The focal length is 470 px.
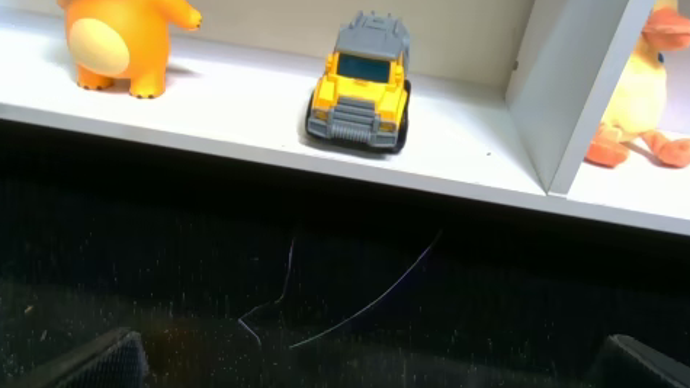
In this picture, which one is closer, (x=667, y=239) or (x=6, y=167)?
(x=6, y=167)

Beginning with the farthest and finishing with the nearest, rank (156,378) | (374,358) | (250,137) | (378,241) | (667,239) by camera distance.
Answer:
(667,239) > (378,241) > (250,137) > (374,358) > (156,378)

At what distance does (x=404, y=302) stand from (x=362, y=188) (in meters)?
0.157

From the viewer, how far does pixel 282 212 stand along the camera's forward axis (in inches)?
16.11

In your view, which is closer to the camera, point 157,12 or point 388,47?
point 388,47

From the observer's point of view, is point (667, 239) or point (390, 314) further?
point (667, 239)

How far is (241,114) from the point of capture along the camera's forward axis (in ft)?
1.099

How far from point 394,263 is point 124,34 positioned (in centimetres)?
24.7

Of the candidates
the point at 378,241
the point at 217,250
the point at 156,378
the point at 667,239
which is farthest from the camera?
the point at 667,239

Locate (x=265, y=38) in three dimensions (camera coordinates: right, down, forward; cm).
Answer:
(-7.6, -14.8, 45.8)

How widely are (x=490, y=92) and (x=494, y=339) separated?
23.2 centimetres

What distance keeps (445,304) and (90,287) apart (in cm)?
24.2

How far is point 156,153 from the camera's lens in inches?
18.55

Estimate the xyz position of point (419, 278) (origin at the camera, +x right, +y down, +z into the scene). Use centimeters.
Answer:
(5.6, 6.4, 35.7)

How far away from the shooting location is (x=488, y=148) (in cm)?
34.0

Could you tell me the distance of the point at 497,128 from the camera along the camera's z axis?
37.4 centimetres

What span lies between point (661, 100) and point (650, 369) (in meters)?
0.330

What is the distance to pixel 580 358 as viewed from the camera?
0.307m

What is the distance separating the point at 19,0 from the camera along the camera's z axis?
47.4cm

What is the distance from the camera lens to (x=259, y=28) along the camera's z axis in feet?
1.487

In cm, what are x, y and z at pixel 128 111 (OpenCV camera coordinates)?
(-14.5, -5.5, 31.7)

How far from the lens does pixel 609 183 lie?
12.36 inches

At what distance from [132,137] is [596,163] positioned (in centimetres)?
32.0
